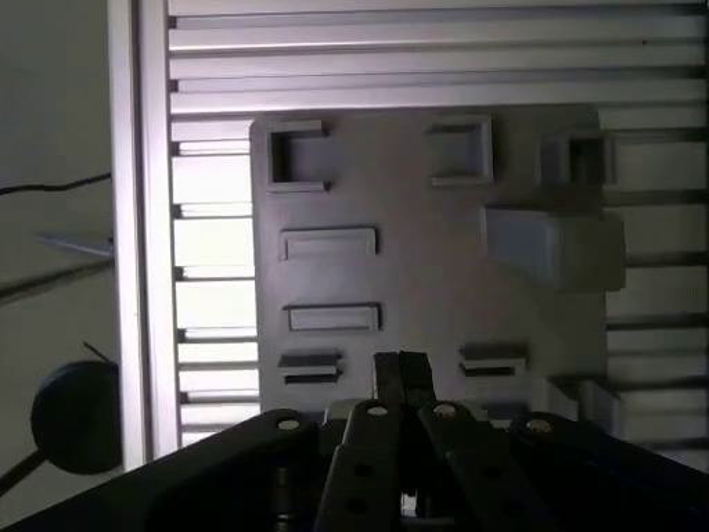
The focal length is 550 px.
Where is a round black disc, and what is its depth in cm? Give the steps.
Pixel: (75, 410)
Endpoints: (76, 362), (76, 473)
Size in the image = 473 − 362 = 111 px
True size ≈ 22.8 cm
Distance from the camera = focal length × true size ÷ size in the image = 550 × 22.8 ÷ 111 = 113.0 cm
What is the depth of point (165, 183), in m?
0.344
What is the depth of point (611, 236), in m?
0.199
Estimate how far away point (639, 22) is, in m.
0.341
